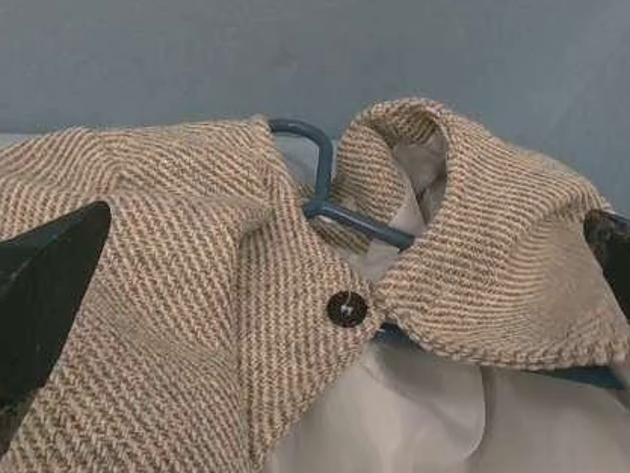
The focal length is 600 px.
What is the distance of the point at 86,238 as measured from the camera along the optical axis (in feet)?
0.373

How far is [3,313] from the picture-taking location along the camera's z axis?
0.084 meters

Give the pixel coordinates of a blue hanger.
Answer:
(324, 173)

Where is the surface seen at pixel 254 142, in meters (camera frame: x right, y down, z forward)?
(-0.031, -0.048, 0.304)

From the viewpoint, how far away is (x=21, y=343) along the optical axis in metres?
0.090

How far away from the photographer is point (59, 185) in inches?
10.46

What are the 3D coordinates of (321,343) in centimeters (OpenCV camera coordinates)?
(0.2, 4.1, 23.1)

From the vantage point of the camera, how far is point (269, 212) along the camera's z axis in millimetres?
276

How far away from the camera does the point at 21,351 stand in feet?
0.294

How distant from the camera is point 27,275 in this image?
0.299 feet

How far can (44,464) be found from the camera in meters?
0.162
